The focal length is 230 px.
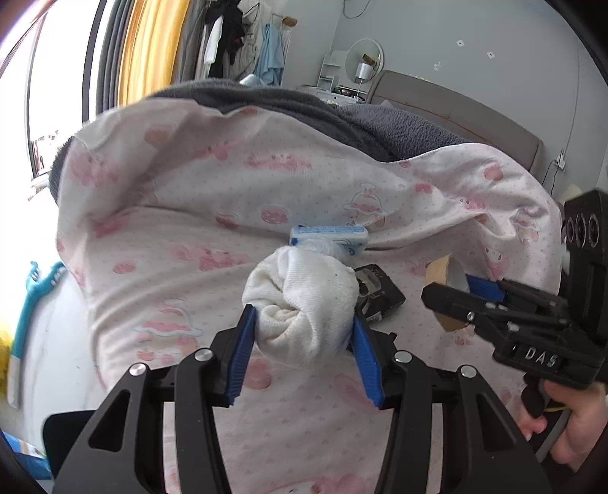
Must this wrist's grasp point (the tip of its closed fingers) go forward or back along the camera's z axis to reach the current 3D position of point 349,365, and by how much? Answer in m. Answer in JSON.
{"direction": "forward", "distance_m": 0.021}

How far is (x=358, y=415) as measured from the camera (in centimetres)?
12.0

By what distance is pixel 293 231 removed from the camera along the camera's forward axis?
218 mm

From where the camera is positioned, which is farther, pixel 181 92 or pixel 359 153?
pixel 359 153

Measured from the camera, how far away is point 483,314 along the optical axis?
9.8 centimetres

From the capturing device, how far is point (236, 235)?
0.854ft

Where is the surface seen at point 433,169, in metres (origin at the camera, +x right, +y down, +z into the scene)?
(0.195, -0.124, 0.295)

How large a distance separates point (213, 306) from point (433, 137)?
0.361 metres

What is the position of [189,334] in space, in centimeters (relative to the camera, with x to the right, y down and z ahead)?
(-8.0, 5.8, 14.5)

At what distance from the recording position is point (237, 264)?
8.38 inches

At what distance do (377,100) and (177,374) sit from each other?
2.217m

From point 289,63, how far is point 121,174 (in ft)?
7.866

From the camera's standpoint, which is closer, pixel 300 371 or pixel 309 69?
pixel 300 371

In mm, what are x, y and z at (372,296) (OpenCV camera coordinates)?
(60, 37, 191)

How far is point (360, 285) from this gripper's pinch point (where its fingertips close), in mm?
74

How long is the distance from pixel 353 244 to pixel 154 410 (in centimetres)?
20.3

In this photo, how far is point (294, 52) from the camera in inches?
66.90

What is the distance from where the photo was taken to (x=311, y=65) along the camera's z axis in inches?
75.51

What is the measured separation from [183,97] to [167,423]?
322 mm

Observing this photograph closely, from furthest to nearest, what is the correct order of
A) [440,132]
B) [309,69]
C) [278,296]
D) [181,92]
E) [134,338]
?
[309,69] → [440,132] → [181,92] → [134,338] → [278,296]

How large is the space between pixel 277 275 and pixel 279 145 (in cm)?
21.7

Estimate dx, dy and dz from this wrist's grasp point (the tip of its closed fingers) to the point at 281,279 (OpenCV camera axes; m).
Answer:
(-0.010, -0.021, -0.014)

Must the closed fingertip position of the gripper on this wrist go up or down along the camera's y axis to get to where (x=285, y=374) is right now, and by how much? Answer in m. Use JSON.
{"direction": "down", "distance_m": 0.045}

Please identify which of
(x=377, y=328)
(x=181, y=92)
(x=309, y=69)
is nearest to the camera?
(x=377, y=328)

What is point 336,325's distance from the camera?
0.098 m

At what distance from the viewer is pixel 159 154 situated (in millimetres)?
213
